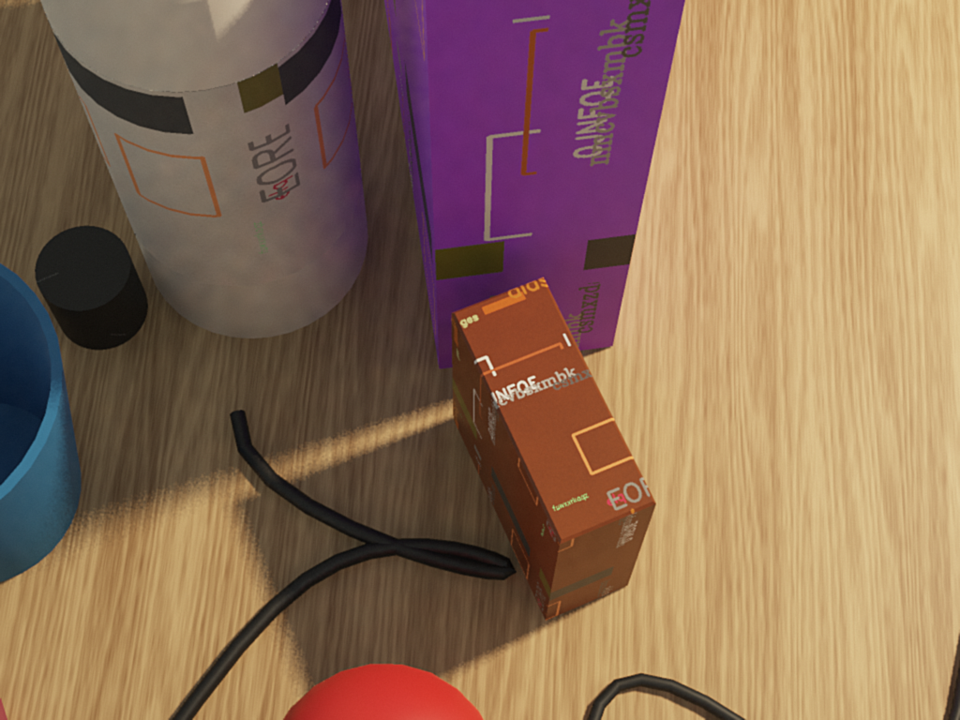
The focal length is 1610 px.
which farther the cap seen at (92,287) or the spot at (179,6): the cap seen at (92,287)
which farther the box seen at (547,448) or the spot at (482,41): the box seen at (547,448)
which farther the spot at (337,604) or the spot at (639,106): the spot at (337,604)
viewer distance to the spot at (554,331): 45 centimeters
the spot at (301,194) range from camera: 46 centimeters
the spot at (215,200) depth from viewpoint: 45 centimeters
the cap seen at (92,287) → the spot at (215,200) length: 8 centimeters
